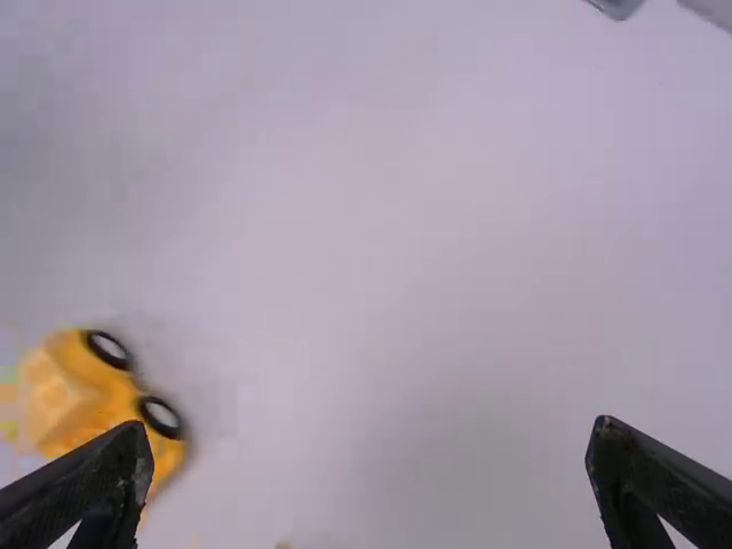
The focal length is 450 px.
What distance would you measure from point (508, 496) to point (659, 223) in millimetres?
161

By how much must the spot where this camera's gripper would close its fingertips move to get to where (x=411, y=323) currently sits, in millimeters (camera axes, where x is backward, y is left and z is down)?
(-142, -22, -12)

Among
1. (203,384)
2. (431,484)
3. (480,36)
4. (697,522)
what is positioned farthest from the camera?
(480,36)

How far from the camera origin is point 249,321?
24.7cm

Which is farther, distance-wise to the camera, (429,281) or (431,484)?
(429,281)

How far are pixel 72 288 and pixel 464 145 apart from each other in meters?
0.25

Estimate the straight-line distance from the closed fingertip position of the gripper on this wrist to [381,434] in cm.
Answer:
13.6

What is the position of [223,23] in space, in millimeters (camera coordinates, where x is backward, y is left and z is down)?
(-303, 98, -175)

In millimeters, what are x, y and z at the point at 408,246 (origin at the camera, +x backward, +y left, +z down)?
(-248, -23, -18)

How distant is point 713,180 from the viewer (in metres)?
0.24

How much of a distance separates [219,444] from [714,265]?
0.887 ft

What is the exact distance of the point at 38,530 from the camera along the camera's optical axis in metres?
0.07

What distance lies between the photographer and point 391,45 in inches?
11.15

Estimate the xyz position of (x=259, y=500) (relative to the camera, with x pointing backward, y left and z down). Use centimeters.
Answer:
(-22.2, 5.4, 11.0)

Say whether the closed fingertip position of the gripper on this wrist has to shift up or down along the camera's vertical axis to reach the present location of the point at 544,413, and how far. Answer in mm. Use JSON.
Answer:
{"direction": "down", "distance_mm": 30}

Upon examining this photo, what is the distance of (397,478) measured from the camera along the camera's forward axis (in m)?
0.22

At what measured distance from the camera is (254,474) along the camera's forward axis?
0.23 metres

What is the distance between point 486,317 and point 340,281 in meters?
0.08

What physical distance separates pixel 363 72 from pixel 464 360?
0.611 feet

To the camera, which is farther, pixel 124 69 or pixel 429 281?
pixel 124 69

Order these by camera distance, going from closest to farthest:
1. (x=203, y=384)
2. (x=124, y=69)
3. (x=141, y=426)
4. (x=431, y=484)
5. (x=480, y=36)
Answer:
(x=141, y=426) → (x=431, y=484) → (x=203, y=384) → (x=480, y=36) → (x=124, y=69)

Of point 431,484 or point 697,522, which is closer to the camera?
point 697,522

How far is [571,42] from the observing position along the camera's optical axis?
269mm

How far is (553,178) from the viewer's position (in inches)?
9.77

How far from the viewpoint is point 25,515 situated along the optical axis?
0.204 feet

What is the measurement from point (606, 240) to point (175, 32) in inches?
12.08

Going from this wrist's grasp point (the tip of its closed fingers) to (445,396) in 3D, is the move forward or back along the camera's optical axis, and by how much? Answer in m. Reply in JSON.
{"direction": "forward", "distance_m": 0.130}
